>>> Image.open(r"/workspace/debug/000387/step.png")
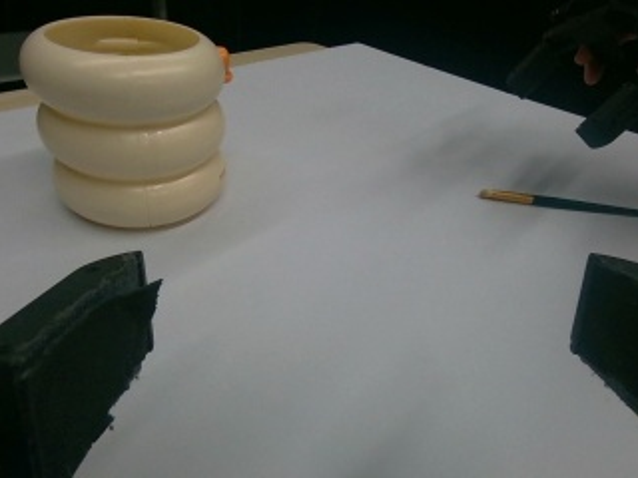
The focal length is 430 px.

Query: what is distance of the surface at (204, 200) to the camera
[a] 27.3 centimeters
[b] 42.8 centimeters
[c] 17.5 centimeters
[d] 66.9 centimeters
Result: [a] 27.3 centimeters
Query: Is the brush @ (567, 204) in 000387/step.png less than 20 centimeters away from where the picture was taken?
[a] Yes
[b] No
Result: [b] No
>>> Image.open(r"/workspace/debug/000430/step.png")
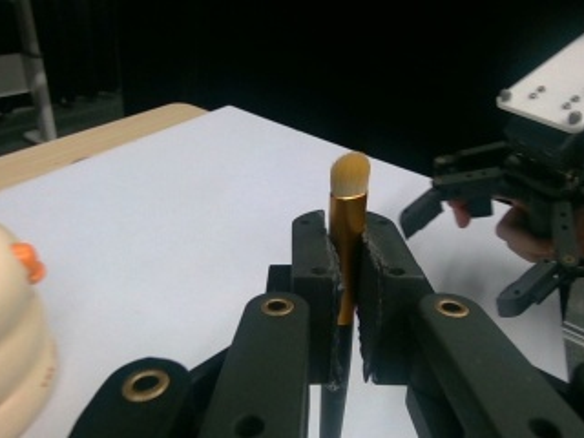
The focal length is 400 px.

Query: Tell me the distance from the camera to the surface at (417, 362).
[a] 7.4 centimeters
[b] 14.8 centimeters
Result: [a] 7.4 centimeters
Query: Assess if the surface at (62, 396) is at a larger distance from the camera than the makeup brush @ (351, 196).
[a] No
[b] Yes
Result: [b] Yes
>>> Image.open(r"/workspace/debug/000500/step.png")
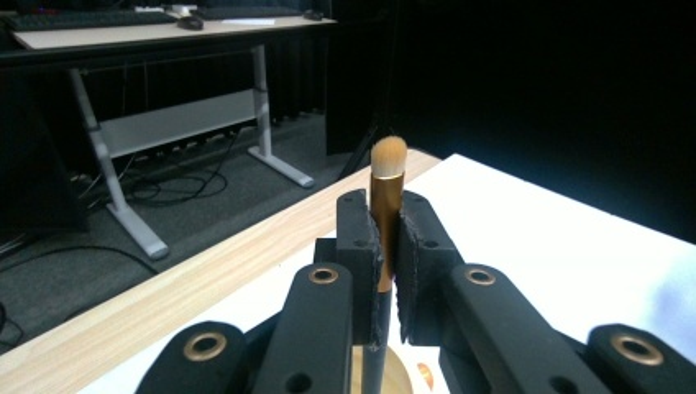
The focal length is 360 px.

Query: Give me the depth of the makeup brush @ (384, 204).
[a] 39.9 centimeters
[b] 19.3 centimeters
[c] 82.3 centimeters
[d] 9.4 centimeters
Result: [d] 9.4 centimeters
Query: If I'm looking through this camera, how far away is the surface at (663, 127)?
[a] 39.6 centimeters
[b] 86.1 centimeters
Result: [b] 86.1 centimeters
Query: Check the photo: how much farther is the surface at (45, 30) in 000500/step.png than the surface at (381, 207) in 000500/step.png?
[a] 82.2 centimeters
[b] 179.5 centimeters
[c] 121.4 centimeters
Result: [a] 82.2 centimeters
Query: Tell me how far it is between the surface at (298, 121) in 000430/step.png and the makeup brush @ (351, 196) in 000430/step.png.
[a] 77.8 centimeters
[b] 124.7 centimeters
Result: [b] 124.7 centimeters
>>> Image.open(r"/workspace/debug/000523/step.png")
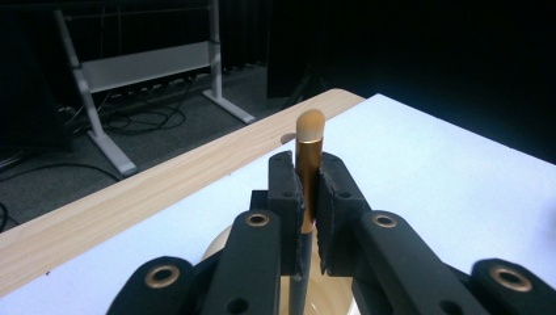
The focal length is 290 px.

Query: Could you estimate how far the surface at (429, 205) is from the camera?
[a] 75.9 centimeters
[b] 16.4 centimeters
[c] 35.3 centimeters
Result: [c] 35.3 centimeters
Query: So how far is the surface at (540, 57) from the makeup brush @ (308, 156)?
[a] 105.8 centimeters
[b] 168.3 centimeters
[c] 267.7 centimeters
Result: [a] 105.8 centimeters
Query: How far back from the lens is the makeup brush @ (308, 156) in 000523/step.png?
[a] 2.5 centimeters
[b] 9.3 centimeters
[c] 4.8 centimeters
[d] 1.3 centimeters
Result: [b] 9.3 centimeters
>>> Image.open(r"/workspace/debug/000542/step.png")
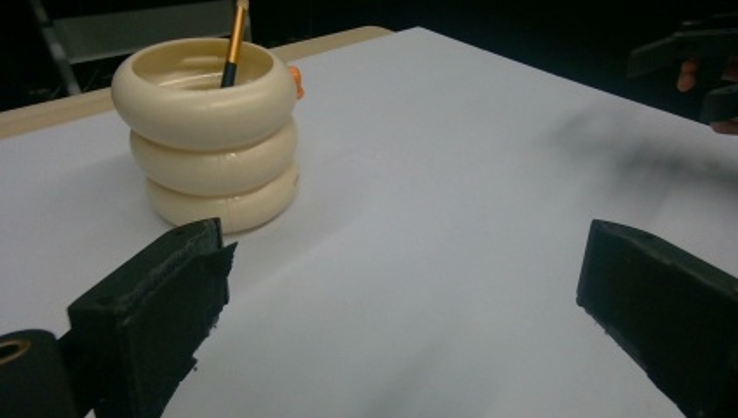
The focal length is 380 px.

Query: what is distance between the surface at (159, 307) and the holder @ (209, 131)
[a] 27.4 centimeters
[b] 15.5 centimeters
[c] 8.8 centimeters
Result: [b] 15.5 centimeters
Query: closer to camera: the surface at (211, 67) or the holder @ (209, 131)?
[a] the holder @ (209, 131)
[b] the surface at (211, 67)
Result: [a] the holder @ (209, 131)
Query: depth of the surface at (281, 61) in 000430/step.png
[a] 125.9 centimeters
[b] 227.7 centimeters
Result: [a] 125.9 centimeters
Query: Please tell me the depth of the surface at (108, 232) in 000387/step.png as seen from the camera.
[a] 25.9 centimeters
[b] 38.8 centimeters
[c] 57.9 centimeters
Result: [a] 25.9 centimeters
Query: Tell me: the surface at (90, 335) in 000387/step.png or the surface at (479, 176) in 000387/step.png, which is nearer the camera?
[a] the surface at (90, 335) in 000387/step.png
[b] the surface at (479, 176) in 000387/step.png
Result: [a] the surface at (90, 335) in 000387/step.png
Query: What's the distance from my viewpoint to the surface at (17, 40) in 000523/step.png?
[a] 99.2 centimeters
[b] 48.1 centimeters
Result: [a] 99.2 centimeters
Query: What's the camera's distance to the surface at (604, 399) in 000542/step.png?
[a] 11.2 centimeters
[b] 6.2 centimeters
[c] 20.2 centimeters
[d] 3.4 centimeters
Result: [c] 20.2 centimeters
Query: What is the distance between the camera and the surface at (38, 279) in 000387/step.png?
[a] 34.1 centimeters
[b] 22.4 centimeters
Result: [b] 22.4 centimeters
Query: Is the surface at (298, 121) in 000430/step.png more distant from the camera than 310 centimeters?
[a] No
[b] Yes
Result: [a] No
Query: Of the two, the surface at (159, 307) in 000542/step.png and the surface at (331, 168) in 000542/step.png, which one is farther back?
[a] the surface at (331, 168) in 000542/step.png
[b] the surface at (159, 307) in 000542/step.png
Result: [a] the surface at (331, 168) in 000542/step.png
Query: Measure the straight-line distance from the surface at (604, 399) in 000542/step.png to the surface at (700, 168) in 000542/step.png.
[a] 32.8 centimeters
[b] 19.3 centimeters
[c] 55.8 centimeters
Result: [a] 32.8 centimeters
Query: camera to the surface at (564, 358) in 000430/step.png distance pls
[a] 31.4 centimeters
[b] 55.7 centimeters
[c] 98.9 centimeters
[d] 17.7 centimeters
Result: [a] 31.4 centimeters
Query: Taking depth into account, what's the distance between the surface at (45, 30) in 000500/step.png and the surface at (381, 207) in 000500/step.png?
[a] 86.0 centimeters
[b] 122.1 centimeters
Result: [b] 122.1 centimeters
